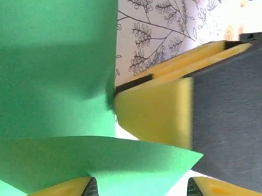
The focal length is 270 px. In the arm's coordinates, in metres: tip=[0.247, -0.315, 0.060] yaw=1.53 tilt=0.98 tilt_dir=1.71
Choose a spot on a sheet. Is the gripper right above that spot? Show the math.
Sheet: pixel (17, 26)
Going straight down, the gripper lands at: (120, 179)
Gap right in the picture: about -0.011 m
Gap up in the picture: about 0.055 m
Picture right, in the arm's axes = (cos(yaw), sin(yaw)) = (cos(1.53), sin(1.53)) = (0.041, 0.999)
Picture up, in the arm's axes = (-sin(yaw), cos(yaw)) = (-0.999, 0.041)
Move = gap right * picture right + gap up * picture up = -0.011 * (0.041, 0.999) + 0.055 * (-0.999, 0.041) = (-0.055, -0.009) m
Target = tip + move = (0.247, -0.315) + (-0.055, -0.009) = (0.192, -0.324) m
Length of the move = sqrt((-0.055)^2 + (-0.009)^2) = 0.056 m
Lined up (within 0.02 m)? 0.056 >= 0.02, so no
